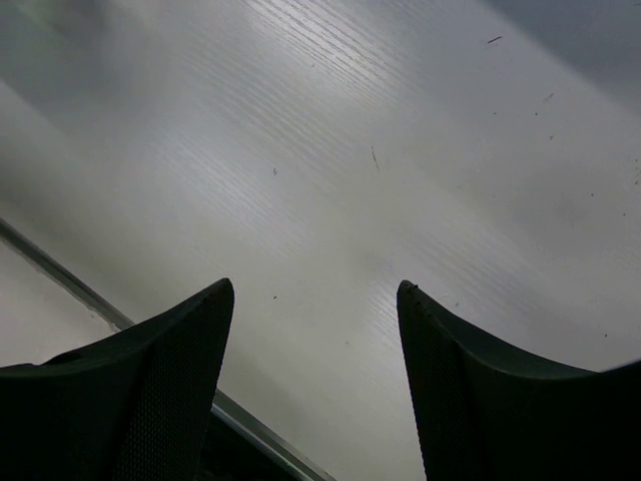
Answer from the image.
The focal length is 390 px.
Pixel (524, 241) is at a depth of 25 centimeters.
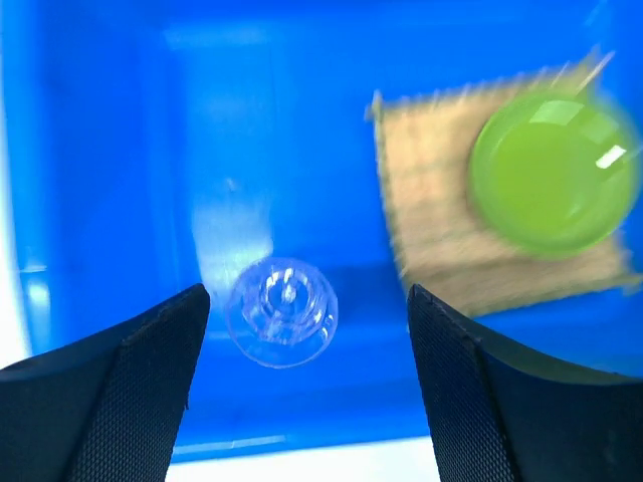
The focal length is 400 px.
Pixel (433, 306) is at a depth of 12 centimeters.
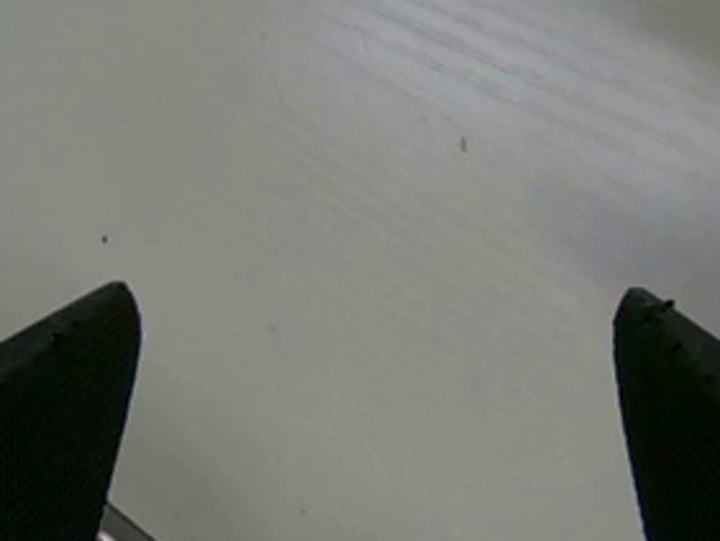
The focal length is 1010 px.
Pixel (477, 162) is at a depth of 21 centimeters.
